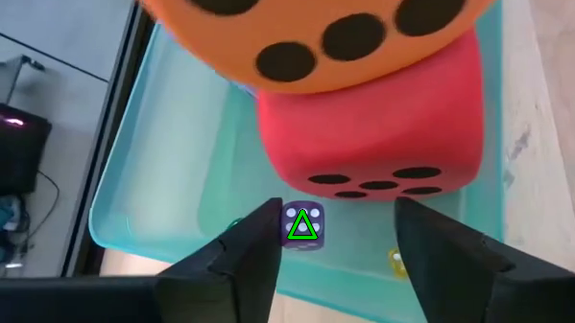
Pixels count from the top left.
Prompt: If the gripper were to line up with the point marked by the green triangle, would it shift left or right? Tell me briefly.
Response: Going by the photo, left.

